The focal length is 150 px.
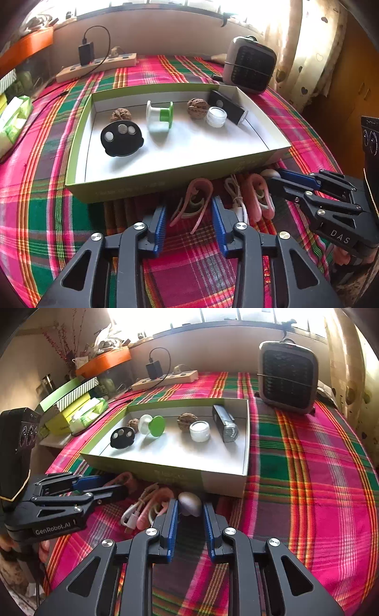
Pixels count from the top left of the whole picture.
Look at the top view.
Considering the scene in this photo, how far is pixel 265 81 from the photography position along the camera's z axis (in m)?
0.268

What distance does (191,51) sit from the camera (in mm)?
449

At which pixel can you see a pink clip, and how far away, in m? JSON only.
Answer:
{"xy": [193, 201], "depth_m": 0.126}

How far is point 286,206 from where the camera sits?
0.142 metres

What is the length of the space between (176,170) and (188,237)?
0.189 ft

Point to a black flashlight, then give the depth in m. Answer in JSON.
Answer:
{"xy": [227, 106], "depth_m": 0.204}

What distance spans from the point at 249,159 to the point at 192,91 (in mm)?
143

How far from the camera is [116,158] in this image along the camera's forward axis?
5.49 inches

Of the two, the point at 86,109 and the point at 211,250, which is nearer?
the point at 211,250

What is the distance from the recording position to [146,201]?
0.403 feet

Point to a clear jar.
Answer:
(216, 117)

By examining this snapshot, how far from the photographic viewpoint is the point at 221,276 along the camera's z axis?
3.62 inches

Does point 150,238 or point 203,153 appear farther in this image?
point 203,153

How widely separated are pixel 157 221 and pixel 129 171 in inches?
2.70

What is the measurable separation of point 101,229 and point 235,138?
0.190 m

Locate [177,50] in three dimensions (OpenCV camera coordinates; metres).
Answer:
(-0.043, -0.417, 0.434)

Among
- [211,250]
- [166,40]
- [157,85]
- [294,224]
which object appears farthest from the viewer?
[166,40]

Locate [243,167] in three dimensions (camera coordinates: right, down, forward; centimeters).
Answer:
(5.6, 0.6, 14.3)

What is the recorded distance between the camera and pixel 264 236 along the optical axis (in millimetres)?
71

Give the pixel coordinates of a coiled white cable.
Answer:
[237, 201]

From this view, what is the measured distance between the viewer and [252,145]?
189mm

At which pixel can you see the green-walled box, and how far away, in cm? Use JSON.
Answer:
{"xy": [78, 142], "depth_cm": 11.1}
